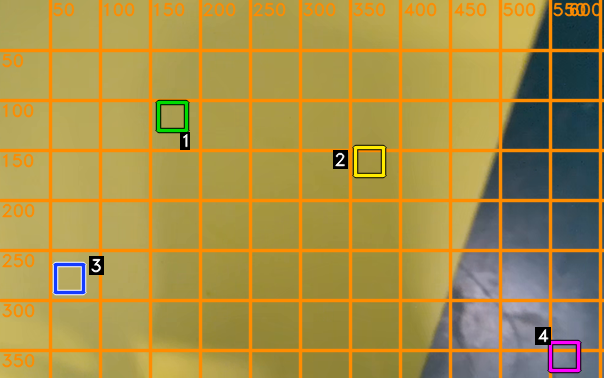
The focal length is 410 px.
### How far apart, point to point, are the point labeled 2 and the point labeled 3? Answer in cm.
That's roughly 7.8 cm.

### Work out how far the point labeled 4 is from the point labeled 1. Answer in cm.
It's about 10.2 cm.

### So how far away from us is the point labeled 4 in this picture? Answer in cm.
Approximately 9.7 cm.

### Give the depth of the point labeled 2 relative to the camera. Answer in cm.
Approximately 8.4 cm.

